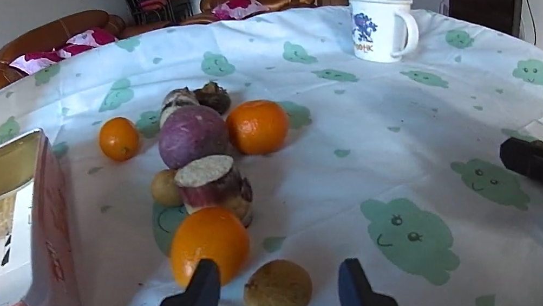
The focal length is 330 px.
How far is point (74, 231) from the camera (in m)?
0.191
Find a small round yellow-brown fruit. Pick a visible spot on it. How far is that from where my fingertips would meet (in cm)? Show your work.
Where the fingertips would meet: pixel (277, 270), depth ~ 13.1 cm
Small round yellow-brown fruit: pixel (278, 291), depth ~ 12.9 cm
Forward = object depth - fingertip depth = 12.9 - 13.1 = -0.2 cm
Right of the fingertips ~ 0.0 cm
Down from the fingertips ~ 0.8 cm
Straight-line distance = sqrt(forward**2 + right**2 + down**2) = sqrt((-0.2)**2 + 0.0**2 + 0.8**2) = 0.8 cm
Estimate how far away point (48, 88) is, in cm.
37.0
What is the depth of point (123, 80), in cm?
39.8
